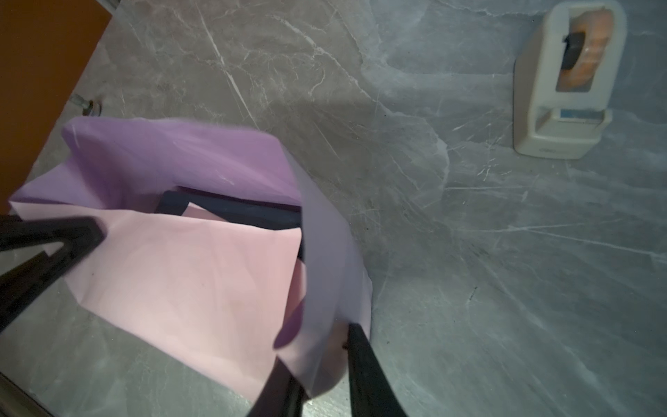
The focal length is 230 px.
What's the z-distance of the beige tape dispenser near (x=566, y=68) from the camera? Use centimeters. Just the number.

19.4

How big a vertical shift, in the end effector's frame, aims the gripper at the beige tape dispenser near (x=566, y=68)? Use centimeters.

up by 9.3

Which way to the beige tape dispenser near (x=566, y=68) from the tool tip, left or right?

right

